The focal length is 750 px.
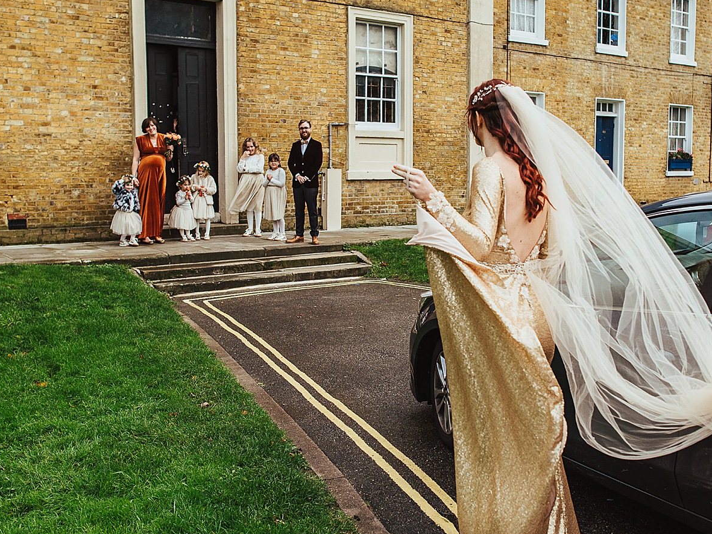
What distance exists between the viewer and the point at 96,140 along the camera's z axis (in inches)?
519

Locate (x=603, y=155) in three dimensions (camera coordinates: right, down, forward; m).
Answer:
(6.69, -3.02, 20.09)

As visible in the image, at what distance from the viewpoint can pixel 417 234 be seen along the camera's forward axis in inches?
124

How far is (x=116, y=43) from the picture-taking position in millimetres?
13207

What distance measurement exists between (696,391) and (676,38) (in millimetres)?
21631

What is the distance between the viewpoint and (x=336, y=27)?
611 inches

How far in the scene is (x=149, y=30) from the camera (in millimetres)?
14034

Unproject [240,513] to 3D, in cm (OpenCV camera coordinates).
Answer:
(-56, 120, 365)

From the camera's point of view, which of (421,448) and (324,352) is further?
(324,352)

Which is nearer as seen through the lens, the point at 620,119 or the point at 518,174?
the point at 518,174

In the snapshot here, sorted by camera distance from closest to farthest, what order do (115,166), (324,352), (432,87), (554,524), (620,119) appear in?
(554,524), (324,352), (115,166), (432,87), (620,119)

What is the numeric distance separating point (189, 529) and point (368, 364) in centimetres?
358

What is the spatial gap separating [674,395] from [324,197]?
1262cm

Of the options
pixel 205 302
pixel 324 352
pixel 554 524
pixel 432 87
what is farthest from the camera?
pixel 432 87

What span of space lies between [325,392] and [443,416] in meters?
1.53

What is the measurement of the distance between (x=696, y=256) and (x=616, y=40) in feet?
61.3

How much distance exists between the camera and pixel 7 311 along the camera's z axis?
755 centimetres

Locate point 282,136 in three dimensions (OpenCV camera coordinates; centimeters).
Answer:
(-145, -258, 1498)

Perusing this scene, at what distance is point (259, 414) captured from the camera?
5181mm

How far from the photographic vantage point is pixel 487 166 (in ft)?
10.5

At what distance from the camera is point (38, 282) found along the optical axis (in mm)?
8858

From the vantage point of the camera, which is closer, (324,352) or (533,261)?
(533,261)

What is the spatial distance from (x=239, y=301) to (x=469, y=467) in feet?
23.6
